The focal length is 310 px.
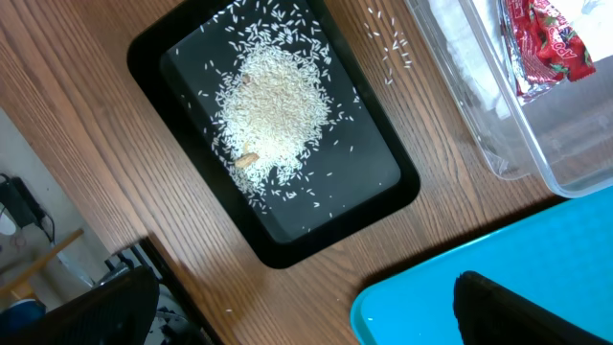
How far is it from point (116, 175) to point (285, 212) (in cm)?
20.4

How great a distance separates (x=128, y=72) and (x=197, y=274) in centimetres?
24.8

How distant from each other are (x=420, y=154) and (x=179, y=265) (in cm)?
31.7

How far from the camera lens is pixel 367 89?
32.2 centimetres

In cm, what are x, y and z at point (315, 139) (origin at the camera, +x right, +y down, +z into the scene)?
(0.8, -3.7, 33.6)

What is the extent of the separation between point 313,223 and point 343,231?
0.116 ft

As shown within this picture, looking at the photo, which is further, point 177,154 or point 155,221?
point 155,221

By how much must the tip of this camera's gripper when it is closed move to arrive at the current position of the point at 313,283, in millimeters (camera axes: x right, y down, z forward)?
(8, 100, 287)

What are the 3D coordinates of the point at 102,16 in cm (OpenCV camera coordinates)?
(-21.5, -16.4, 32.0)

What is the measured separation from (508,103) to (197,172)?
0.309m

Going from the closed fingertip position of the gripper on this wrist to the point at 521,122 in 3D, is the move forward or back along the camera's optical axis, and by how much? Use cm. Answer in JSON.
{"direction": "forward", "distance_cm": 14.0}

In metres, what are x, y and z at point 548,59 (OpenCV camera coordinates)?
(0.213, -0.101, 0.273)

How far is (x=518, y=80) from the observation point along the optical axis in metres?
0.282

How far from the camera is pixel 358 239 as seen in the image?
14.36 inches

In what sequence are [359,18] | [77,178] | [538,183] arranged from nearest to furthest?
[359,18]
[538,183]
[77,178]

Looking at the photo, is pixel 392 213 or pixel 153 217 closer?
pixel 392 213

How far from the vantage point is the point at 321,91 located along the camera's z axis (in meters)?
0.324

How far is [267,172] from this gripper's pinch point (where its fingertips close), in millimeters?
260

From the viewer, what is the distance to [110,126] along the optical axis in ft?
1.143

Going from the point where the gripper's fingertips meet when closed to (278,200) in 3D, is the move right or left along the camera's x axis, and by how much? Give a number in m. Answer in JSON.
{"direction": "left", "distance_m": 0.033}

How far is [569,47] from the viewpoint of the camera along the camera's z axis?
270 millimetres

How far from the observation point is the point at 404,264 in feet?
1.214

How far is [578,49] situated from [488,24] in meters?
0.078

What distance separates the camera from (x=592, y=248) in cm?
34.8

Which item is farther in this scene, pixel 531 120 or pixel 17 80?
pixel 17 80

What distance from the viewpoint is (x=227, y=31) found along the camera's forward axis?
31.5 centimetres

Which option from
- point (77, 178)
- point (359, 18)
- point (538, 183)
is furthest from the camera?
point (77, 178)
